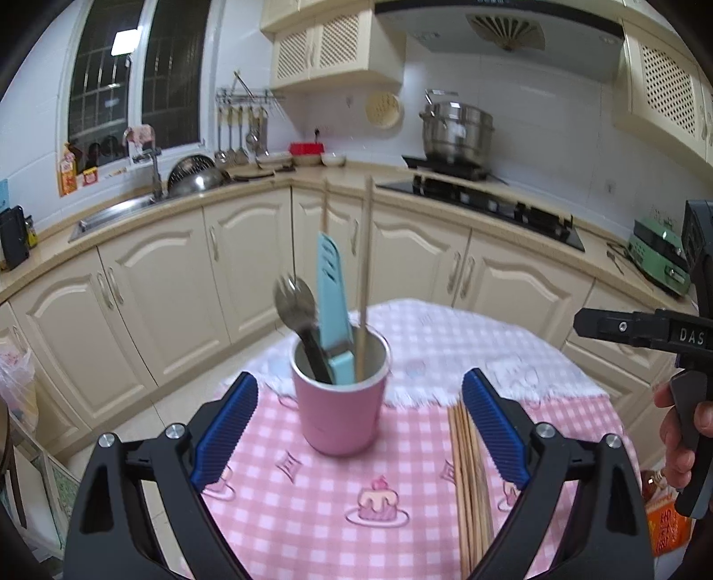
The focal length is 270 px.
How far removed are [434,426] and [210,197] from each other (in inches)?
39.75

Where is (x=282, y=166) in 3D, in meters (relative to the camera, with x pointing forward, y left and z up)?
(1.346, 0.424, 0.726)

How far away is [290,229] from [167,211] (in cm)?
60.6

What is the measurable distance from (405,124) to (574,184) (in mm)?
914

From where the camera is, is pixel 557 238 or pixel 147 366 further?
pixel 147 366

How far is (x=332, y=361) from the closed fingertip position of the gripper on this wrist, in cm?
11.0

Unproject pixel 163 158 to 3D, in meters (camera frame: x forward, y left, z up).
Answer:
(1.044, 1.048, 0.750)

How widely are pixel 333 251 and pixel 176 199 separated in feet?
3.096

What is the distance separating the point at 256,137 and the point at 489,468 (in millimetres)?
1825

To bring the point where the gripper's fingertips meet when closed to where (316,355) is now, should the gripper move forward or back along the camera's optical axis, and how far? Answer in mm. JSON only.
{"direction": "forward", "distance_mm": 99}

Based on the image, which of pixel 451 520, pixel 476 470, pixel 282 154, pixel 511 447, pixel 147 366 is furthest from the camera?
pixel 282 154

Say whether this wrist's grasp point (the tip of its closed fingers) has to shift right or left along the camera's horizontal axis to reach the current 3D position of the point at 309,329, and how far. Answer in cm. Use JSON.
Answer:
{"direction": "left", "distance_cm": 4.3}

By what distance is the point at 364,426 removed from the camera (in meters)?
0.221

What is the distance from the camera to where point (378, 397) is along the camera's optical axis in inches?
8.15

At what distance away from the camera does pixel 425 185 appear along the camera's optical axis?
98.1 centimetres

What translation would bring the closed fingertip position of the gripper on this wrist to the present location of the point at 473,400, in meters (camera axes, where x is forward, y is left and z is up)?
(-0.029, -0.047, -0.007)

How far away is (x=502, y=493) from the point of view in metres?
0.196

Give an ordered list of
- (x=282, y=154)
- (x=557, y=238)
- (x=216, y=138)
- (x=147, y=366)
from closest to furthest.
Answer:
1. (x=557, y=238)
2. (x=147, y=366)
3. (x=216, y=138)
4. (x=282, y=154)

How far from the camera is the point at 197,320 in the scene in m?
1.013

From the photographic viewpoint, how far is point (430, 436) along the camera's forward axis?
10.31 inches

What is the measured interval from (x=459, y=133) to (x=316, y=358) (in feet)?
3.131

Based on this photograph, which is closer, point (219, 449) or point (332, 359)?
point (219, 449)

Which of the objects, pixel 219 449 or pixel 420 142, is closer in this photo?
pixel 219 449

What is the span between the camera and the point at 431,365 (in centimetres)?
34.8

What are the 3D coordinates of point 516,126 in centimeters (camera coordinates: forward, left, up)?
(92.6, -72.5, 79.5)

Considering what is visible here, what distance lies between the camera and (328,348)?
0.235m

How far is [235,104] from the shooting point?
1.177 metres
